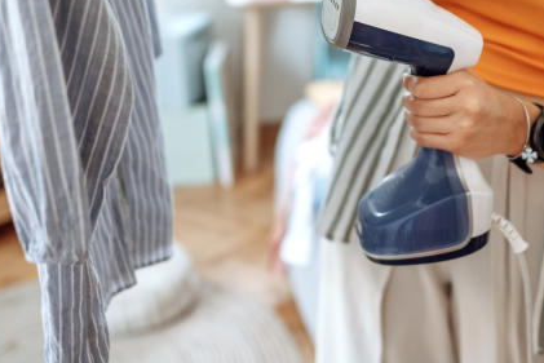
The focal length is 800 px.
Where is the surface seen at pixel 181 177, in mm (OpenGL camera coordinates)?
(-319, 17, -2865)

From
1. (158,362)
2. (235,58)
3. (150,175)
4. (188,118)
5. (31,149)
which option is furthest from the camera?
(235,58)

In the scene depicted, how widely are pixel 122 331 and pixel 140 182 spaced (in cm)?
128

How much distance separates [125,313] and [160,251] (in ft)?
3.89

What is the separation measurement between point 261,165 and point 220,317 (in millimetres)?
985

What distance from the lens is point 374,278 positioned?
930 mm

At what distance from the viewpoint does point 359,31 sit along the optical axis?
642 mm

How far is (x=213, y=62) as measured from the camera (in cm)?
269

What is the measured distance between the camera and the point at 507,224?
2.69 ft

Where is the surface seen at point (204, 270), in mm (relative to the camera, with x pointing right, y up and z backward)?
(-189, -247, -2312)

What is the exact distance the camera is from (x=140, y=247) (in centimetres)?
85

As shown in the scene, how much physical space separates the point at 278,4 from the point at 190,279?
1094 mm

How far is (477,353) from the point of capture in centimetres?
93

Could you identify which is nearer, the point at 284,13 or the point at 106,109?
the point at 106,109

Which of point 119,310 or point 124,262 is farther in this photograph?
point 119,310

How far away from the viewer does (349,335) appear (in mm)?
959

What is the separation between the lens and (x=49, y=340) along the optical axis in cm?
69

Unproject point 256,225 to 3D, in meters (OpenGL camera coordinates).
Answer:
(-0.05, -0.13, -2.55)

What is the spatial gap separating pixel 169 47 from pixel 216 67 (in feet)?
0.58

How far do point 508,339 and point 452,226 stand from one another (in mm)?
240

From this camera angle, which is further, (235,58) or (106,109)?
(235,58)

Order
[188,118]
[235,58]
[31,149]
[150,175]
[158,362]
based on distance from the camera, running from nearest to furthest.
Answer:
1. [31,149]
2. [150,175]
3. [158,362]
4. [188,118]
5. [235,58]

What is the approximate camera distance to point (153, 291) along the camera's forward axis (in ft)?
6.58
